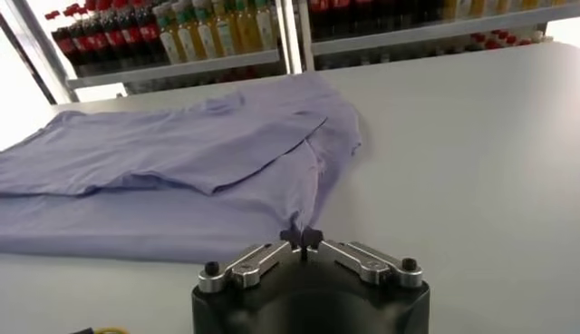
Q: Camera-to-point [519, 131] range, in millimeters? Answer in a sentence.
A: It's 312 millimetres away.
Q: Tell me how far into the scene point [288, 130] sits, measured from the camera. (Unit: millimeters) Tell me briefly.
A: 361 millimetres.
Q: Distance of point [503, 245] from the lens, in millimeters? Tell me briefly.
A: About 210 millimetres from the camera.
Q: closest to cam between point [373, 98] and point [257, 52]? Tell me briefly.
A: Closer: point [373, 98]
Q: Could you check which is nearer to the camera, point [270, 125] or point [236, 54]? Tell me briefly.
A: Point [270, 125], I think.
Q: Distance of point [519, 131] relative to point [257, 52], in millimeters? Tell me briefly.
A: Somewhere around 889 millimetres.
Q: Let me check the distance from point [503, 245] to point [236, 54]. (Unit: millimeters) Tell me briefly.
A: Estimated: 1025 millimetres.
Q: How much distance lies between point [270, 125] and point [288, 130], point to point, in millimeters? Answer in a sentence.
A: I get 25 millimetres.
